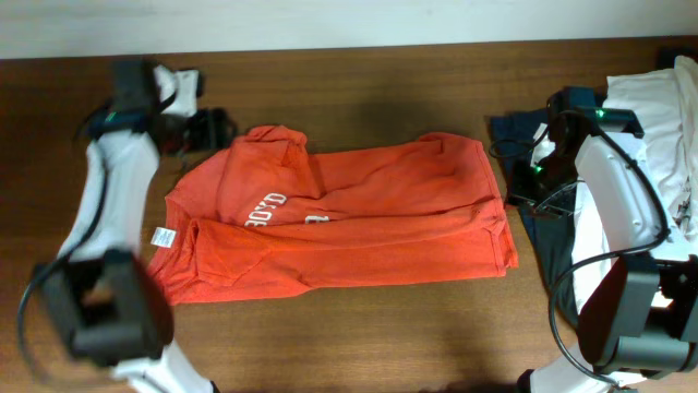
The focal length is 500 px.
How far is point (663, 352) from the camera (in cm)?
47.0
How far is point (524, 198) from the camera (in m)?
0.748
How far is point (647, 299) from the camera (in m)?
0.449
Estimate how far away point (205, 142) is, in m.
0.760
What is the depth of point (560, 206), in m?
0.752
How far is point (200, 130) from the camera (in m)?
0.759
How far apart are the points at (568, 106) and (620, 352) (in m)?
0.342
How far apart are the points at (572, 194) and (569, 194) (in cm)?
0.4
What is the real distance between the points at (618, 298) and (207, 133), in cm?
58.3
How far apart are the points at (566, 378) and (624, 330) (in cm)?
16.5
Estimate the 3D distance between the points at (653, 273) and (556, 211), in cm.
33.4
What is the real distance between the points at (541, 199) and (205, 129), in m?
0.517
